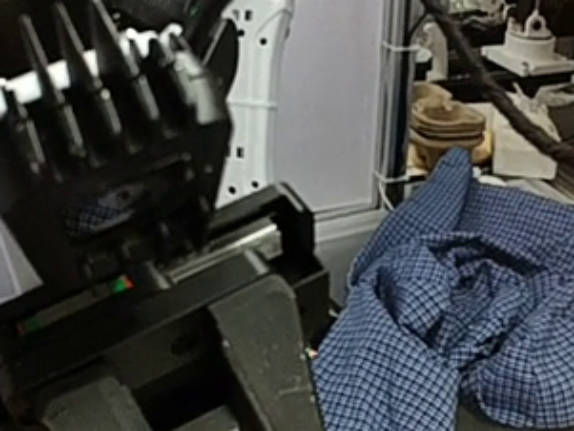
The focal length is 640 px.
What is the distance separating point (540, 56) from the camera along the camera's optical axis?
1.228 metres

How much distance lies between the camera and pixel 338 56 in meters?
0.721

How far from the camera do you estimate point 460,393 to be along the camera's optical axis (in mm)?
535

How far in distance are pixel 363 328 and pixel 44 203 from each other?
478mm

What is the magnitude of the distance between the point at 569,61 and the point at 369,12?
0.731 m

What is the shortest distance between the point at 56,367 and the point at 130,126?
3.07 inches

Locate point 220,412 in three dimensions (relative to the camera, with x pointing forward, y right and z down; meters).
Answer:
(0.170, -0.018, 0.054)

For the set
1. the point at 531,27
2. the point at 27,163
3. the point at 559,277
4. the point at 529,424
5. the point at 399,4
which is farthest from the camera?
the point at 531,27

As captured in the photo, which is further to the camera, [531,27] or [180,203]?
[531,27]

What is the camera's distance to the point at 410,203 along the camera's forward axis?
0.748 m

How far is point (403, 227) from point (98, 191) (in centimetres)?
65.3

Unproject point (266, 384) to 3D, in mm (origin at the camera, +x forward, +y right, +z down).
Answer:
(138, -5, 37)

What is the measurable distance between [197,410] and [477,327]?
1.400 feet

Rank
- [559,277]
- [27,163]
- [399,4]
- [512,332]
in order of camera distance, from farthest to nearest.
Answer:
[399,4] → [559,277] → [512,332] → [27,163]

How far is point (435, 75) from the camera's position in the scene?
1212mm

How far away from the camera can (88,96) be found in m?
0.080

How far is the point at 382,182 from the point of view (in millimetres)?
808

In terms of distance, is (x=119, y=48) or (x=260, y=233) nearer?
(x=119, y=48)

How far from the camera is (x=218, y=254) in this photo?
16.3 cm

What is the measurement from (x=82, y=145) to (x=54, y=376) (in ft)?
0.254

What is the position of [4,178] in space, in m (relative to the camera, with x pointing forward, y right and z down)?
(0.078, -0.037, -0.004)

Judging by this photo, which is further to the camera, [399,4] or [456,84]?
[456,84]

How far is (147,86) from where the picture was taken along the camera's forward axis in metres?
0.082
